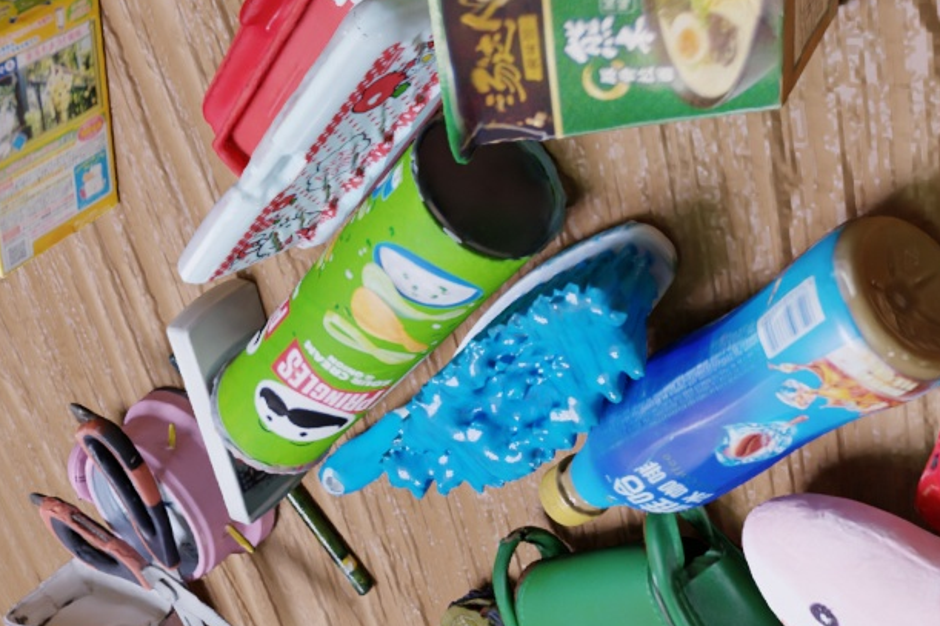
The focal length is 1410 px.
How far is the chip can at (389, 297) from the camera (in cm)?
65.1
